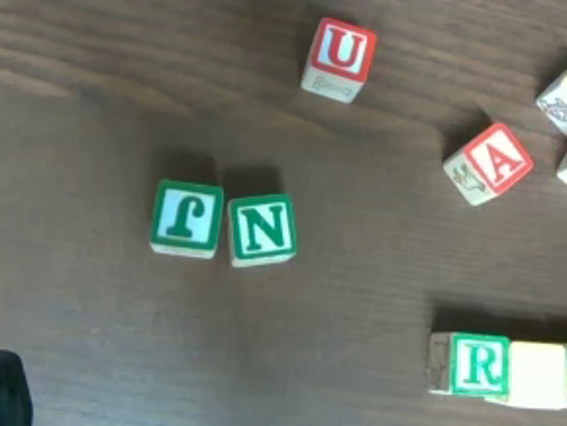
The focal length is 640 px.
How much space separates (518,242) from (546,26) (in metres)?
0.139

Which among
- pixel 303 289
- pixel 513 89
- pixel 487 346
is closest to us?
pixel 487 346

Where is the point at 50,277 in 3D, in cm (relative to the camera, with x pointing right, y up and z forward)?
(-11.0, -3.0, 31.4)

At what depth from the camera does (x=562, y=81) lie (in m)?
0.339

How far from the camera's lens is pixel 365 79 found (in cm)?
32.1

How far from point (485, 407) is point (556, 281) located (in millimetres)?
80

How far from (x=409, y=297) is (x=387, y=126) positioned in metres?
0.094

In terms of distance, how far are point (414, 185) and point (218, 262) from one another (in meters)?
0.113

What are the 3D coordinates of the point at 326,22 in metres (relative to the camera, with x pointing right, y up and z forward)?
(0.023, 0.099, 0.324)

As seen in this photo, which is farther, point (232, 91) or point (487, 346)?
point (232, 91)

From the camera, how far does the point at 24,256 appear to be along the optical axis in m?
0.315

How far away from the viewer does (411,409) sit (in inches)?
12.78

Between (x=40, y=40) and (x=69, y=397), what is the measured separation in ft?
0.586

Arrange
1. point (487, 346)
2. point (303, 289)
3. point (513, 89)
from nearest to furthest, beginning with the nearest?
point (487, 346)
point (303, 289)
point (513, 89)

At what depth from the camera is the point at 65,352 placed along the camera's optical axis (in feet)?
1.015

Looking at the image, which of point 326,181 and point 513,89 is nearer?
point 326,181

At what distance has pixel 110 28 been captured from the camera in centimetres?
34.1

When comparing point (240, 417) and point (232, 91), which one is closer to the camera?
point (240, 417)

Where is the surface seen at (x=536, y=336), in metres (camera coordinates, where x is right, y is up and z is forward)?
(0.137, -0.067, 0.340)

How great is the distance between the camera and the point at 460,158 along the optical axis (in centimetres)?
32.8

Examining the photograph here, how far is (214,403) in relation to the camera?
1.029ft

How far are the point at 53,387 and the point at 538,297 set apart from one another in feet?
0.819

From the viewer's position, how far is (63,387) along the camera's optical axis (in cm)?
30.7
